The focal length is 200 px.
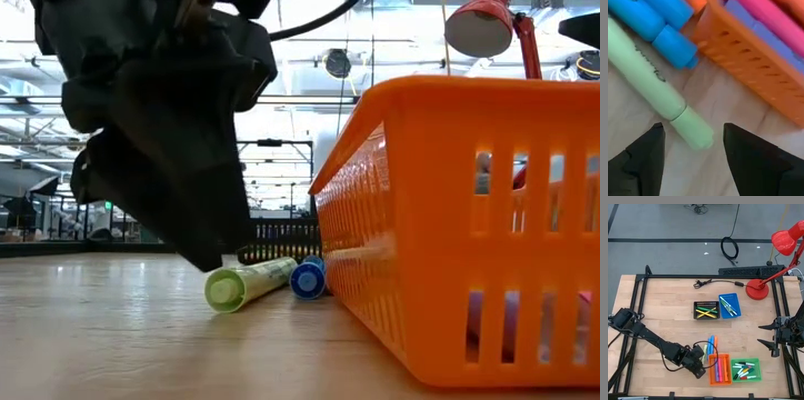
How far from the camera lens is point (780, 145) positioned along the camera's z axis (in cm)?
17.3

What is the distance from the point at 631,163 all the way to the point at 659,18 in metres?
0.082

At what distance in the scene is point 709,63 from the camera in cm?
14.6

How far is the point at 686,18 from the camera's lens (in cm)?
11.5

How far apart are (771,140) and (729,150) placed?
0.080 metres

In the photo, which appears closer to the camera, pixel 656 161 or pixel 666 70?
pixel 656 161

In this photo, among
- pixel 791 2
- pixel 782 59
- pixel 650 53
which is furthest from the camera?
pixel 791 2

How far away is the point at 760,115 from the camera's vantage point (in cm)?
16.5

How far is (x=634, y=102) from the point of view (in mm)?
120

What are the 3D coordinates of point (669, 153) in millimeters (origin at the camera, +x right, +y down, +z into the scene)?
(-24, 36, 129)

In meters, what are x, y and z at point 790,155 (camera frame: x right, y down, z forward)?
(0.029, 0.020, 0.075)

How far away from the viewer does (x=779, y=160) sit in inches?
2.74

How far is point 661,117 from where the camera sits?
12.7 cm

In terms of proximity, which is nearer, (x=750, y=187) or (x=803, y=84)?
(x=750, y=187)

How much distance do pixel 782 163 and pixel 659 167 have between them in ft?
0.161

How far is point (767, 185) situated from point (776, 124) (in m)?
0.109

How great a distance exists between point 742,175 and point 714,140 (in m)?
0.058

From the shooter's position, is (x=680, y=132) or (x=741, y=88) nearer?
(x=680, y=132)

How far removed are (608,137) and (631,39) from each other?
62mm

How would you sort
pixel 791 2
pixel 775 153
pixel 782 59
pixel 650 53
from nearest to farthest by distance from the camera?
pixel 775 153, pixel 782 59, pixel 650 53, pixel 791 2

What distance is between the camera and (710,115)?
0.144 m

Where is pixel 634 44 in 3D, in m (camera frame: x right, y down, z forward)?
(-0.041, -0.031, 0.110)

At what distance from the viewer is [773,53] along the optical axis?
3.96 inches
